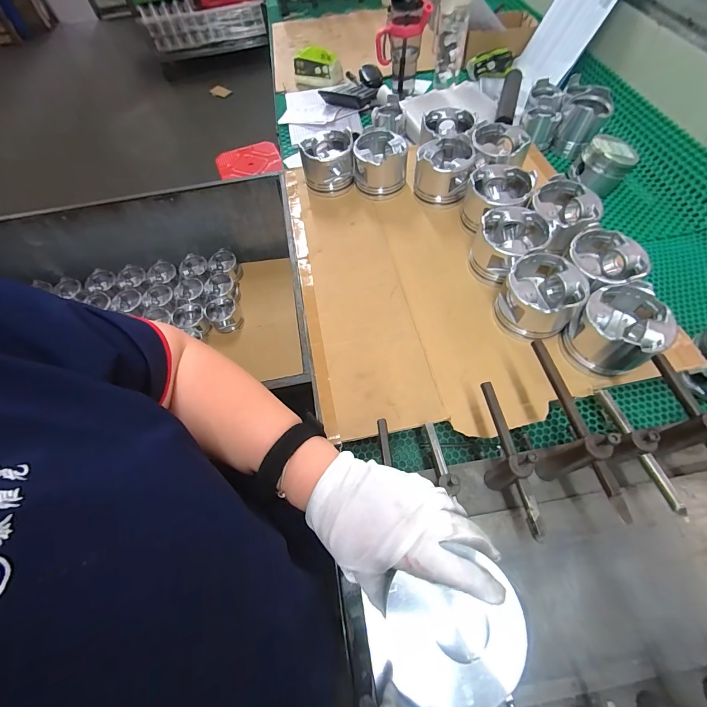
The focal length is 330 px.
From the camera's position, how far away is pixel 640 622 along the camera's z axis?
313 mm

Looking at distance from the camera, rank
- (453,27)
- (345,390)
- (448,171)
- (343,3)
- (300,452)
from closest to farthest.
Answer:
1. (300,452)
2. (345,390)
3. (448,171)
4. (453,27)
5. (343,3)

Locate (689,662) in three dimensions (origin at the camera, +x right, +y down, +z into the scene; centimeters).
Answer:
(30.1, 27.7, 30.0)

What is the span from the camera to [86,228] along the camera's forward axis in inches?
45.35

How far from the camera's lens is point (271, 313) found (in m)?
1.234

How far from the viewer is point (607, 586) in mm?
328

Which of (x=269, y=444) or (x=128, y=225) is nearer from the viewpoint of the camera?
(x=269, y=444)

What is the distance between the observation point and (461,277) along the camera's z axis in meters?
0.579

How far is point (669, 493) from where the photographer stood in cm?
30.9

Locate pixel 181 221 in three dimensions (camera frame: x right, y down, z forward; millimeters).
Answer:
(-617, -475, 1201)

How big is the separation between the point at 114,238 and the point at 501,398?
1.380 m

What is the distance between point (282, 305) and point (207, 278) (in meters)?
0.299

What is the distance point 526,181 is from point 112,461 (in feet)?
2.278

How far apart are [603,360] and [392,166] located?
1.574ft

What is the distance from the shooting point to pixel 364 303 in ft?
1.837

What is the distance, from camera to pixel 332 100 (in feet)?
3.209

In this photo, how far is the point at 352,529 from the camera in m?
0.271

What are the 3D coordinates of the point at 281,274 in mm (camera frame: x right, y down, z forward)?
(-288, -315, 1331)

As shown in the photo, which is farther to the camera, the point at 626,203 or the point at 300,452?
the point at 626,203

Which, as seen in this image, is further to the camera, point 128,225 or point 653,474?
point 128,225

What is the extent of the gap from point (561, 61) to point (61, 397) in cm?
141.9

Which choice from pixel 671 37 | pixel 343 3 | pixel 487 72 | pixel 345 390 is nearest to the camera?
pixel 345 390

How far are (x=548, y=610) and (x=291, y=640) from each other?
9.99 inches
